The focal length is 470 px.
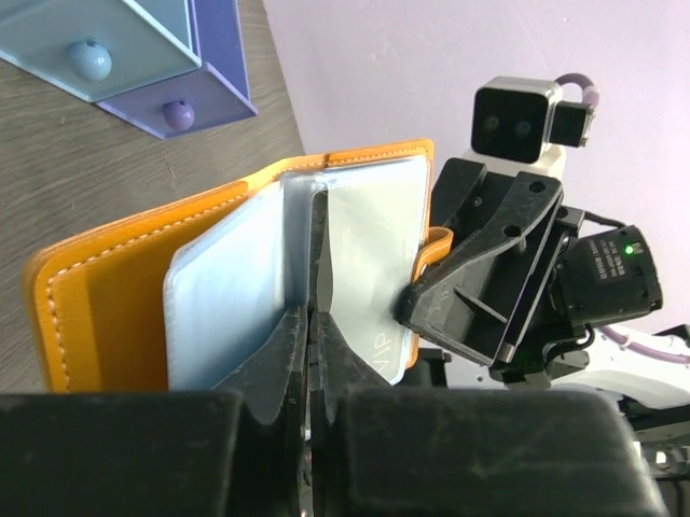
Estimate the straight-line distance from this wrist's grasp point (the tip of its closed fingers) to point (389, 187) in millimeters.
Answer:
51

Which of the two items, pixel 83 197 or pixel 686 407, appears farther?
pixel 686 407

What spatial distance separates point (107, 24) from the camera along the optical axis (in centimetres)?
20.1

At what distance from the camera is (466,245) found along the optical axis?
21.4cm

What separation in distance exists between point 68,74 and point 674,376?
0.54 m

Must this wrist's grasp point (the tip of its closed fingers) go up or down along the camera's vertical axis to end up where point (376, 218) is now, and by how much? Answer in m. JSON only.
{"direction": "up", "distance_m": 0.032}

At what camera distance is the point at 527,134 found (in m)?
0.27

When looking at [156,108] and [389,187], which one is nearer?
[389,187]

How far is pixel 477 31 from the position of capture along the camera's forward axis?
63.5cm

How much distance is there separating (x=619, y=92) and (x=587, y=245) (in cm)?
46.1

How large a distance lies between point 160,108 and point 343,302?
20.5 centimetres

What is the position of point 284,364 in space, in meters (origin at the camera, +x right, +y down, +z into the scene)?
(-0.013, 0.022, 0.094)

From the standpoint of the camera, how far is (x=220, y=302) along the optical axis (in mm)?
109

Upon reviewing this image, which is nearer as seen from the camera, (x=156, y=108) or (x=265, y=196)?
(x=265, y=196)

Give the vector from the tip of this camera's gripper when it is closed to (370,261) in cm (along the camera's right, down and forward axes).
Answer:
(2.2, -1.8, 1.3)

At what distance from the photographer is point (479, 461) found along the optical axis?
0.103 ft

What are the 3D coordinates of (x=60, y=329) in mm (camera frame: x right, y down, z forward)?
(-58, 14, 91)

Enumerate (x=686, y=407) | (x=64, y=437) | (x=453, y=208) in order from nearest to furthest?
(x=64, y=437), (x=453, y=208), (x=686, y=407)

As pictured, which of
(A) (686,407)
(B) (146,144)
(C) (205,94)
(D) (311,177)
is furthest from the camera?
(A) (686,407)

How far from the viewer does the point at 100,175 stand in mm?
264

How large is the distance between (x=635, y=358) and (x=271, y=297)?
414mm

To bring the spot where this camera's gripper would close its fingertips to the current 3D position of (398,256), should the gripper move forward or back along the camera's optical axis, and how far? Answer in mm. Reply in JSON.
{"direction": "forward", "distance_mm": 24}

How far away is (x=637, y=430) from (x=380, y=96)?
1.700 ft

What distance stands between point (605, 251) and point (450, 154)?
1.408 ft

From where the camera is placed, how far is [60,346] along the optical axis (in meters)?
0.09

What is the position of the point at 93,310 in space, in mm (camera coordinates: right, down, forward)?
(-54, 11, 96)

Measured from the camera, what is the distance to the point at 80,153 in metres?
0.25
